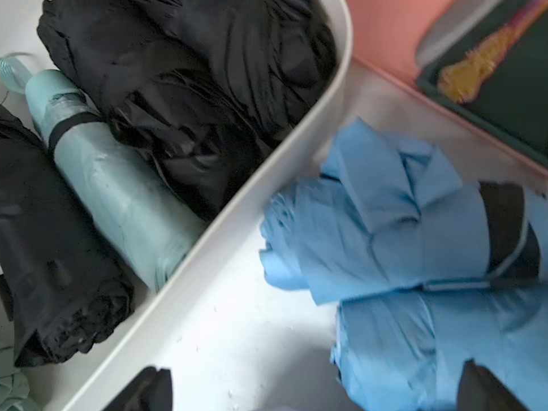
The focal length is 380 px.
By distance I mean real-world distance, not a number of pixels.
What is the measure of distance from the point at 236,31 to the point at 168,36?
5.7 cm

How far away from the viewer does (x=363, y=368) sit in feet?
0.59

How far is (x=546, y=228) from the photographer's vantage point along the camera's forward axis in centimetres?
17.0

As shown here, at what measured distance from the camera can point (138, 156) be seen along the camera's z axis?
22.3 centimetres

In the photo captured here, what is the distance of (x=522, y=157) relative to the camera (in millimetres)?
220

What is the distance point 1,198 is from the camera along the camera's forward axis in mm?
225

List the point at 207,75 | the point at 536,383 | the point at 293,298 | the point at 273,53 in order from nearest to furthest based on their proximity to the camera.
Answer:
the point at 536,383 → the point at 273,53 → the point at 207,75 → the point at 293,298

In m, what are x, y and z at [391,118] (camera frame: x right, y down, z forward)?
(0.081, -0.056, 0.249)

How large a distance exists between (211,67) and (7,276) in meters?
0.15

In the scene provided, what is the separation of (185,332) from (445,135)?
20.7 centimetres

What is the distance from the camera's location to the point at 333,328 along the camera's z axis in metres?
0.24

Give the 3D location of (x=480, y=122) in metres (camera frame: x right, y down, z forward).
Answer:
(0.131, -0.049, 0.225)

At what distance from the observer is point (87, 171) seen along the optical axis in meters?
0.22

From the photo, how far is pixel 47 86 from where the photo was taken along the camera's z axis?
0.817ft

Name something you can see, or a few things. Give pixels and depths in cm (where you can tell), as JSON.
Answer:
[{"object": "storage box", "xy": [229, 244]}, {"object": "sky-blue umbrella", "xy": [412, 232], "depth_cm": 18.3}]

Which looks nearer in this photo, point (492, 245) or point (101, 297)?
point (492, 245)

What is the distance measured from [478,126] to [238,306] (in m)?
0.19

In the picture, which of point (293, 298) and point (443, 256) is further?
point (293, 298)
